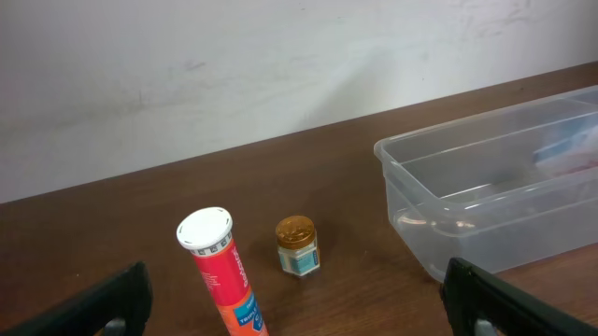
Question: If this image were displayed normally, would the white cap at (206, 225) show up on the right or left half?
[a] right [b] left
Answer: [b]

Question: Would the white cap at (206, 225) survive a crop that discards the right half of the image?
[a] no [b] yes
Answer: [b]

